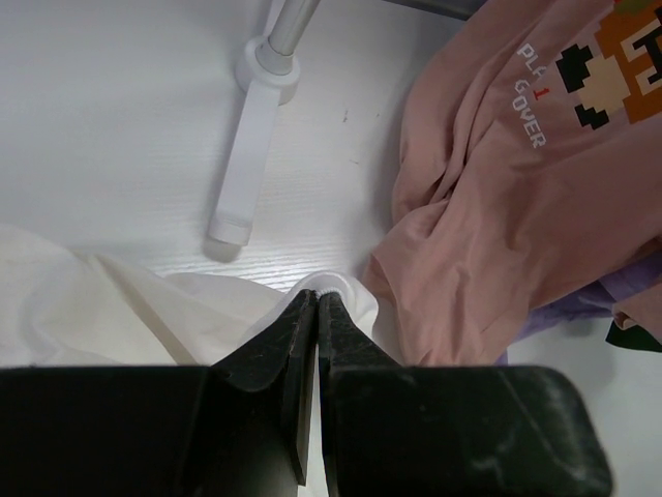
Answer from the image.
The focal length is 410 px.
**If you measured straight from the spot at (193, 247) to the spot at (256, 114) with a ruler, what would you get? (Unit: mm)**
129 mm

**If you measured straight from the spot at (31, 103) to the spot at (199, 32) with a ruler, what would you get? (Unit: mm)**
160 mm

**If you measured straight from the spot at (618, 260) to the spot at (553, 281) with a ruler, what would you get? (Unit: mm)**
62 mm

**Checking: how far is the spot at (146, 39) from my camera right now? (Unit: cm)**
34.7 cm

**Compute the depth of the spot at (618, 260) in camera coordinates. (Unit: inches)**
13.5 in

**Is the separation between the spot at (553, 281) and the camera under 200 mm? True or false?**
false

